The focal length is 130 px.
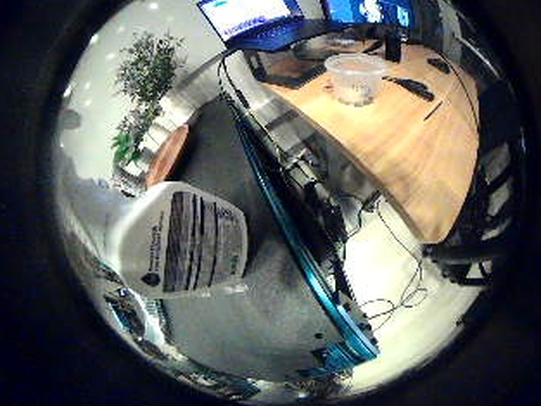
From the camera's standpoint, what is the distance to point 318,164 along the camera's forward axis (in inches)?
37.55

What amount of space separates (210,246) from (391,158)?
24.8cm

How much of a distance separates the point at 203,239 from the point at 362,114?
0.296 metres

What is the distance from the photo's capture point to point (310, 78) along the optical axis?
0.766ft

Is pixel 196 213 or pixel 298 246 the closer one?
pixel 196 213

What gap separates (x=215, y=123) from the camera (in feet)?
1.088

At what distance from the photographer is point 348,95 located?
0.155 m

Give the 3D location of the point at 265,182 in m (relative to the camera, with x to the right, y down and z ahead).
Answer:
(-0.009, -0.034, 0.216)

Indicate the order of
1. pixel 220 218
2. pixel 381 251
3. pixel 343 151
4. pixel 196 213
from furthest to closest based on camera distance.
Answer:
pixel 381 251, pixel 343 151, pixel 220 218, pixel 196 213

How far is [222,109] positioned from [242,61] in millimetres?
316

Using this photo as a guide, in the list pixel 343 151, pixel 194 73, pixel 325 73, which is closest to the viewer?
pixel 343 151

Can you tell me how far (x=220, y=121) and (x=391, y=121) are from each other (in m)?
0.422

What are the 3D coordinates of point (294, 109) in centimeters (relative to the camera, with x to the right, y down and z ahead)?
(5.3, -21.8, 25.1)

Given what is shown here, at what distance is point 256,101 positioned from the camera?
56.4cm

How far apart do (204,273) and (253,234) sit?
8.2cm

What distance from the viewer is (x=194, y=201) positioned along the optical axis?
4.66 inches

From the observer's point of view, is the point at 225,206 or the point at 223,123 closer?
the point at 225,206

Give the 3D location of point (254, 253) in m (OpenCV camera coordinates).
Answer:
(-0.021, 0.066, 0.172)

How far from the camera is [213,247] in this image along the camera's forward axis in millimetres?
125

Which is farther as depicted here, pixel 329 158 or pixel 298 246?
pixel 329 158

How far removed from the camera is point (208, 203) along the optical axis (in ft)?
0.445

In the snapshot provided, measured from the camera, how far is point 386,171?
0.423 ft

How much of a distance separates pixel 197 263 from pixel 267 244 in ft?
0.281
